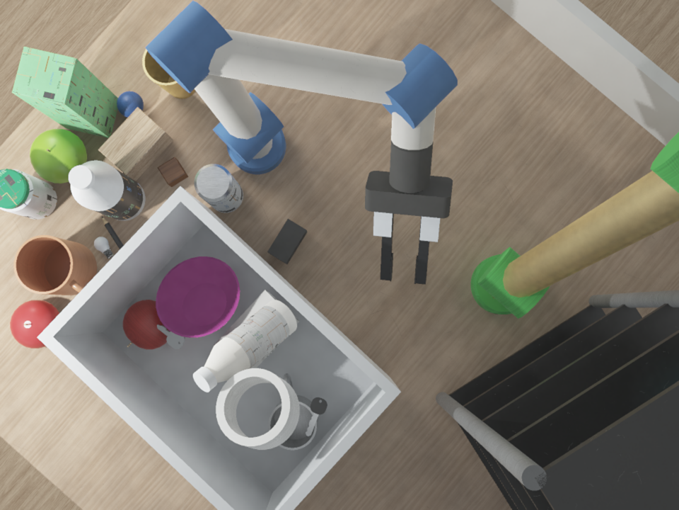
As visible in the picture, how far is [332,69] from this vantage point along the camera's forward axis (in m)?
0.909

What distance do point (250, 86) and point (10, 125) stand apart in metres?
1.042

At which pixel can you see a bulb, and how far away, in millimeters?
(103, 246), 1234 millimeters

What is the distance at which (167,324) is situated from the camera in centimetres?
115.5

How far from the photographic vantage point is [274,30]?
127.5cm

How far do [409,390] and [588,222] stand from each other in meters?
0.472

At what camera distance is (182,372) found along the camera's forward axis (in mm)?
1237

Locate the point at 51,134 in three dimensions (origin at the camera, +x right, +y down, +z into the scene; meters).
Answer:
(-0.421, -0.176, 1.197)

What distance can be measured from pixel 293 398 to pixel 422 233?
27.1 centimetres

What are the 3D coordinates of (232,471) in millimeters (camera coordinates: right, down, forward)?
(-151, 304, 1151)

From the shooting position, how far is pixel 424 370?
1.240 metres

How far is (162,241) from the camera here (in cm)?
111.8

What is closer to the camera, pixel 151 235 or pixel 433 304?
pixel 151 235

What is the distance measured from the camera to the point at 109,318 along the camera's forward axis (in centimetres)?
120.6

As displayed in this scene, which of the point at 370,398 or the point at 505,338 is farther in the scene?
the point at 505,338

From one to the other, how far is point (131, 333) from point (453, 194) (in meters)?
0.523

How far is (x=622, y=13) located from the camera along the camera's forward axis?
2.069 metres

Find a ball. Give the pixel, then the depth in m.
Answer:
[129, 103], 1.228 m

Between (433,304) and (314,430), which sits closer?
(314,430)
